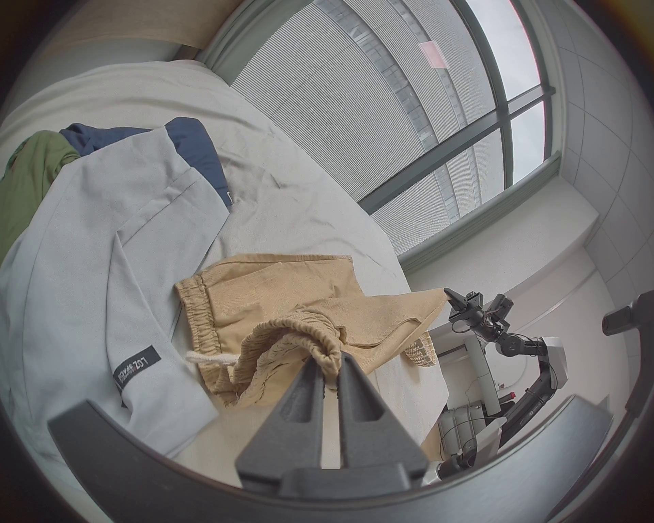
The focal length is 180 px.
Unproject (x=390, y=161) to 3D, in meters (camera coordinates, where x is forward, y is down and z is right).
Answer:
(1.231, -0.796, 0.511)

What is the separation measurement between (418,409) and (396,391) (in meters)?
0.184

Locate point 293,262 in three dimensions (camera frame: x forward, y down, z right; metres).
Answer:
(0.359, 0.000, -0.067)

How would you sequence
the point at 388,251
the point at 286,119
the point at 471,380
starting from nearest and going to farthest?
the point at 286,119 → the point at 388,251 → the point at 471,380

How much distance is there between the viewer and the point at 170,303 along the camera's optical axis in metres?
0.147

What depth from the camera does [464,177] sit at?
130.6 cm

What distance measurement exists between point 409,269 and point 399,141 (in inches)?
56.38

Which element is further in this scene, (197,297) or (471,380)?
(471,380)

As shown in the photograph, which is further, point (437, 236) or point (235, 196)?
point (437, 236)

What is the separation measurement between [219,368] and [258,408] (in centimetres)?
7.5

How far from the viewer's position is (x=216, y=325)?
17.0 cm

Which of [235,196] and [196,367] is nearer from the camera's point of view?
[196,367]

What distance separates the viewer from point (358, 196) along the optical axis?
1449 millimetres

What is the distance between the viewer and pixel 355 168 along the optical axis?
1238mm

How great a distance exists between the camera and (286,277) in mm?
317

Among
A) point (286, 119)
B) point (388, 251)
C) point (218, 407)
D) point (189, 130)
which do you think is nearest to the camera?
point (218, 407)

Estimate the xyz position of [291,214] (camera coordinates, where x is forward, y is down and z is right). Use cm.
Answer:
(45.4, -12.8, -9.2)

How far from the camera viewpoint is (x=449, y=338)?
191.8 centimetres

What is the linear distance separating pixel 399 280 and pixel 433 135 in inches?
46.47

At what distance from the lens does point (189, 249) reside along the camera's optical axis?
19.1 centimetres

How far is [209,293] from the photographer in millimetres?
182

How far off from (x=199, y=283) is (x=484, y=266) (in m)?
2.401

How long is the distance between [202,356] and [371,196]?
1559 mm
